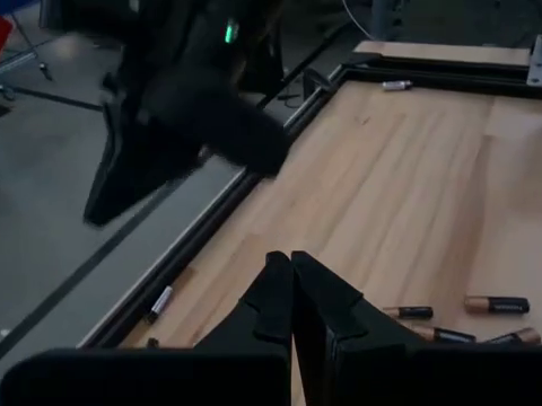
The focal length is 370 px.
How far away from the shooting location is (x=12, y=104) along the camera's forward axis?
2991 millimetres

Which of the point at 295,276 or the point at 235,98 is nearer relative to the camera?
the point at 295,276

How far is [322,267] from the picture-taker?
3.66 inches

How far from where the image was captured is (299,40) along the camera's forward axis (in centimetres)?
307.2

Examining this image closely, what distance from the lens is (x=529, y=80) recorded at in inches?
22.70

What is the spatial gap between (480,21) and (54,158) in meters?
3.193

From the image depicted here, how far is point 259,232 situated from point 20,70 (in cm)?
426.9

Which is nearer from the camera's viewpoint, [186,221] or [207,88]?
[207,88]

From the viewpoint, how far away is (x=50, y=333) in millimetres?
1336

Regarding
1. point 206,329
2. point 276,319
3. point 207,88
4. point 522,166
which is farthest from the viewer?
point 522,166

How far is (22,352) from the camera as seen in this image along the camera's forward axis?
1.288m

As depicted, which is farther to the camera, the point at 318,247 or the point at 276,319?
the point at 318,247

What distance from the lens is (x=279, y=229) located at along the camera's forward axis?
17.60 inches

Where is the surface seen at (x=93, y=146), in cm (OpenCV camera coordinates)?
(-116.5, -37.4, 232.6)

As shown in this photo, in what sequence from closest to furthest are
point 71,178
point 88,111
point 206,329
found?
point 206,329 → point 71,178 → point 88,111

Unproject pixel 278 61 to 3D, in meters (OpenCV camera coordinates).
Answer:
(0.047, -0.938, 2.428)

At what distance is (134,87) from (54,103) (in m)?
3.277

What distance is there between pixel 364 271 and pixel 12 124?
3.208 metres

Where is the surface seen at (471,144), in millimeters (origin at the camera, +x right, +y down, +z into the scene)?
(276, -80, 518)

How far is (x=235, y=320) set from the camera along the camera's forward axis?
65 millimetres

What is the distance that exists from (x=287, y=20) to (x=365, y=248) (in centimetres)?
353.0

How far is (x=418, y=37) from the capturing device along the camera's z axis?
9.036 feet

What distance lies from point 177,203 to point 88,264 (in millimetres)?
493
